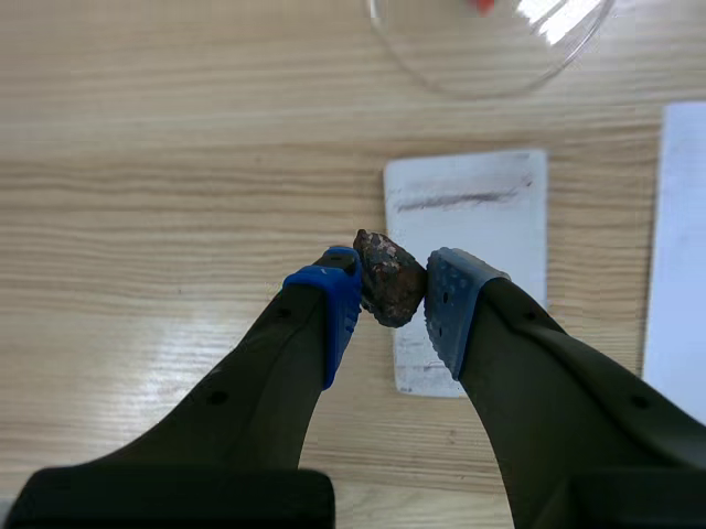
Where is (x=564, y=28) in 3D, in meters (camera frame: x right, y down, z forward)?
(0.077, -0.091, 0.159)

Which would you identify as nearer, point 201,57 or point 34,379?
point 201,57

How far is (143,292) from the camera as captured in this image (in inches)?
8.39

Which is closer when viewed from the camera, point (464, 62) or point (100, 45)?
point (464, 62)

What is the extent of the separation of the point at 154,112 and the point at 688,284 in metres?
0.235

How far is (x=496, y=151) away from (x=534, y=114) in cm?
1.9

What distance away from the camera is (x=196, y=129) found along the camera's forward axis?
7.57 inches

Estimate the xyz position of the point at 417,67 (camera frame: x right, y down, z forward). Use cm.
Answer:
(2.4, -8.1, 17.1)

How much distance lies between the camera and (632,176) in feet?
0.539

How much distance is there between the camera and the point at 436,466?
0.203 metres

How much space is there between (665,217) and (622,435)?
5.22 inches

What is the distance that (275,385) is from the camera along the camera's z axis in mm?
84

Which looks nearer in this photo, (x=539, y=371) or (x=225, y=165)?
(x=539, y=371)

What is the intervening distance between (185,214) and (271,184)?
0.147 feet

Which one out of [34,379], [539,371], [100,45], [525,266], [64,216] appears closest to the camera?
[539,371]

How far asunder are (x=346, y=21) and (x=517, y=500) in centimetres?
17.5

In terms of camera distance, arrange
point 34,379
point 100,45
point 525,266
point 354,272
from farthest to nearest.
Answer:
point 34,379 → point 100,45 → point 525,266 → point 354,272

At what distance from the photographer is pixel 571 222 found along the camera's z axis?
171mm

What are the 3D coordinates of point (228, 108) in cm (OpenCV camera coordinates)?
(-5.6, -7.1, 18.8)

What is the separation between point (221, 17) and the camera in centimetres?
18.1

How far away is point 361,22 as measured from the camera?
17.1 centimetres

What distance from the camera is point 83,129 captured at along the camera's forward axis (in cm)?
20.2

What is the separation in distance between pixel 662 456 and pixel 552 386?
24 mm
